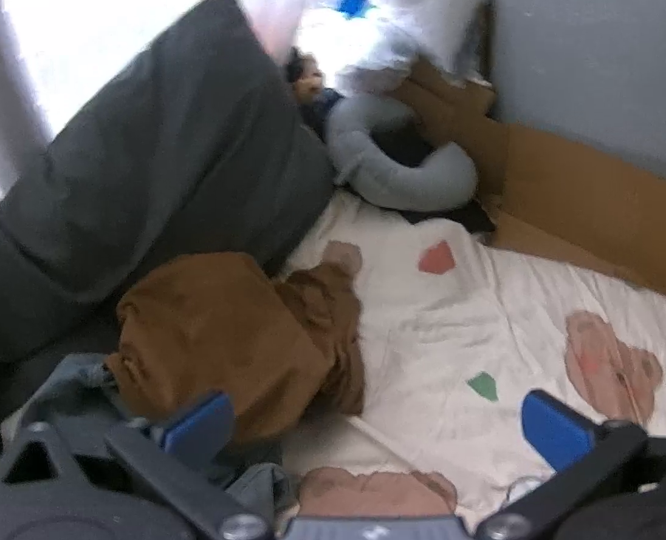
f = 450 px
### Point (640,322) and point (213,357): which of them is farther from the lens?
Point (640,322).

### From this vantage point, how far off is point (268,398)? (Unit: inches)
20 inches.

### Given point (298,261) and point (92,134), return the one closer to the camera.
Point (92,134).

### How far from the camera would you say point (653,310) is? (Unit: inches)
25 inches.

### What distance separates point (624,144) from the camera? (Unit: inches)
26 inches.

